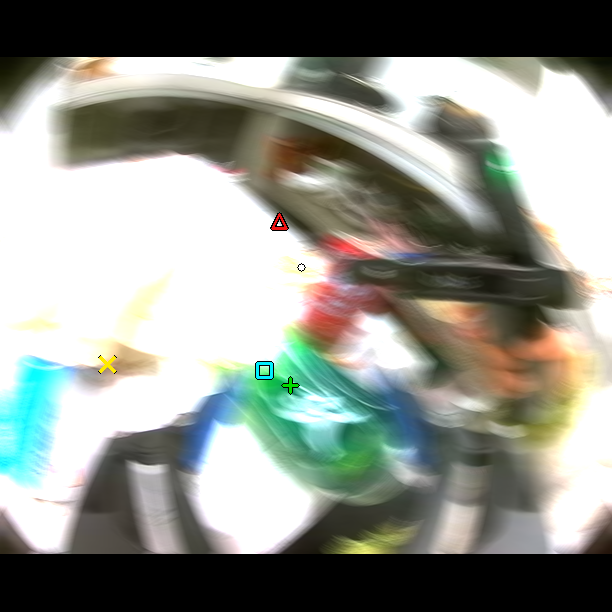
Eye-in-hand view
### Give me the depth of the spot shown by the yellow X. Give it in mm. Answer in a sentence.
The scene depth at the spot shown by the yellow X is 127 mm.

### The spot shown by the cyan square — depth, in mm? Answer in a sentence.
The spot shown by the cyan square lies at roughly 123 mm from the camera.

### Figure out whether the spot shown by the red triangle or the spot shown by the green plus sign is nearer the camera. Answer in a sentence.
Between the spot shown by the green plus sign and the spot shown by the red triangle, the one more in the foreground is the spot shown by the green plus sign.

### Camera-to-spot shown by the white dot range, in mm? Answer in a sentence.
The photo places the spot shown by the white dot at a depth of 300 mm.

